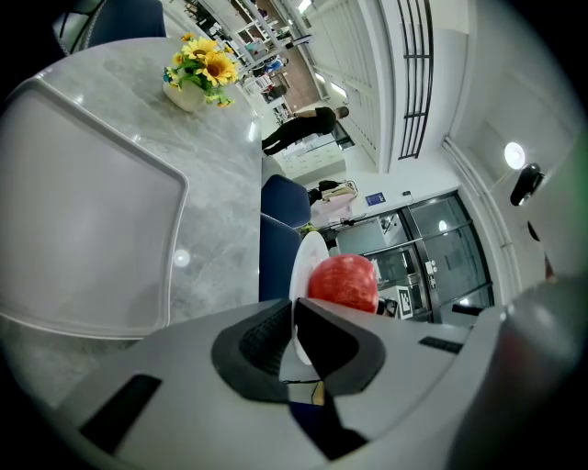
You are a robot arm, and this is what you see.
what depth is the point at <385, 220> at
3.13 m, roughly.
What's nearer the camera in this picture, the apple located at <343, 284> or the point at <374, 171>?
The apple located at <343, 284> is in front.
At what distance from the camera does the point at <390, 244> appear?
I'd say 2.93 m.
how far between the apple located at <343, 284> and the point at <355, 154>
Around 4.67 m, point to point.
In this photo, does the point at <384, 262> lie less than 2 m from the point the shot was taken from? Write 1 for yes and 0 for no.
0
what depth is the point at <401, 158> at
Approximately 2.97 m.
